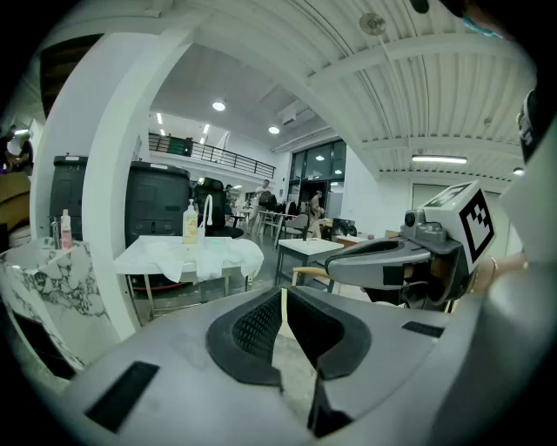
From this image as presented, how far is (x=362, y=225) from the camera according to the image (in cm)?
421.0

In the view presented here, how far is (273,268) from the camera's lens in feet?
5.925

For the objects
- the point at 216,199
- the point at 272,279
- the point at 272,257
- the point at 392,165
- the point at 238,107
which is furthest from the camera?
the point at 238,107

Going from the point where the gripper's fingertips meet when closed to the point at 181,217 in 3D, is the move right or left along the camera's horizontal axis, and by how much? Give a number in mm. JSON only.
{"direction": "left", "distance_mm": 839}

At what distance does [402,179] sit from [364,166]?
1.409m

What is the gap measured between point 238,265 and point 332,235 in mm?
3652

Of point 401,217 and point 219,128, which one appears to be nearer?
point 401,217

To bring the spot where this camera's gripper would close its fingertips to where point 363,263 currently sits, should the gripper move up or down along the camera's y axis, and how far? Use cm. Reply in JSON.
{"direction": "up", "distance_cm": 2.1}

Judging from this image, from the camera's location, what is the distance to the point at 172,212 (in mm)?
874

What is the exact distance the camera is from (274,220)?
3.877m

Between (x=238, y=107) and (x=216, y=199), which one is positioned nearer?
(x=216, y=199)

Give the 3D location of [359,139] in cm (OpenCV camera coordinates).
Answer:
(164.2, -179.4, 231.0)

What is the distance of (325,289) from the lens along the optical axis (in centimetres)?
156.6

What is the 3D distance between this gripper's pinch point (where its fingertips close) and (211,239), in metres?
0.983

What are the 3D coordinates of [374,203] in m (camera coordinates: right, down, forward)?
(3.142, -0.686, 3.928)

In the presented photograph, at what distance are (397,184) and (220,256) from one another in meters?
5.063

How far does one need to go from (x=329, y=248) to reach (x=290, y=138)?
6990mm

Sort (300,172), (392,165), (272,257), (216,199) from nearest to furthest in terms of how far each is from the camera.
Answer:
(216,199) → (272,257) → (392,165) → (300,172)

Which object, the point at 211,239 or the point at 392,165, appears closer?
the point at 211,239

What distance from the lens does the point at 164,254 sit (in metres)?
0.498

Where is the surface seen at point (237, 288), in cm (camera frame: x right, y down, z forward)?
(-44.4, 64.5, 118.8)

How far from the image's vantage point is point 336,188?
536.5 centimetres

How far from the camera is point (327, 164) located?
18.414 feet

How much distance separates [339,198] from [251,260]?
5398mm

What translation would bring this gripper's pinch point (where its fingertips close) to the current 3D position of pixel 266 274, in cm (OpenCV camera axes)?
(-20.3, 59.6, 148.7)

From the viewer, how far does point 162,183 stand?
0.781 meters

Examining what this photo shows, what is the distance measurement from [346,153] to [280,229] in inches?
172.11
